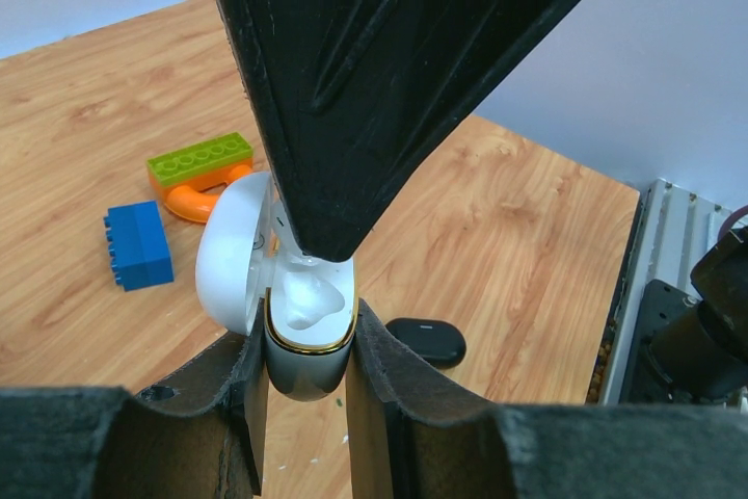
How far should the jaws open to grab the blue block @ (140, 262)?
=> I'd put it at 4.1 cm.
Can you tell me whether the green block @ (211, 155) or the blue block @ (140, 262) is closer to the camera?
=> The blue block is the nearer one.
